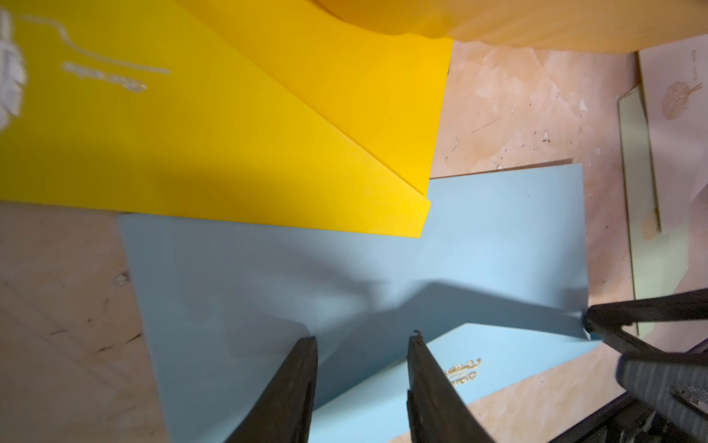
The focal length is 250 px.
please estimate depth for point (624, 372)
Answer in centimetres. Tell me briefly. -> The depth of point (624, 372) is 11.1 cm.
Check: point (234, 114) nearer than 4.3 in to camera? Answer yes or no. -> Yes.
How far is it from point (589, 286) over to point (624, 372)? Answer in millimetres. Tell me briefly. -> A string stretched from point (589, 286) to point (624, 372) would measure 95 mm.
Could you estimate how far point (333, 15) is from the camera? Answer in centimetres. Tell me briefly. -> The estimated depth of point (333, 15) from the camera is 8.2 cm.
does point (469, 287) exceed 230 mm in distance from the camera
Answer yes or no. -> No.
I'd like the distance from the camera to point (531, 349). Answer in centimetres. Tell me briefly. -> Point (531, 349) appears at a camera distance of 16.1 cm.
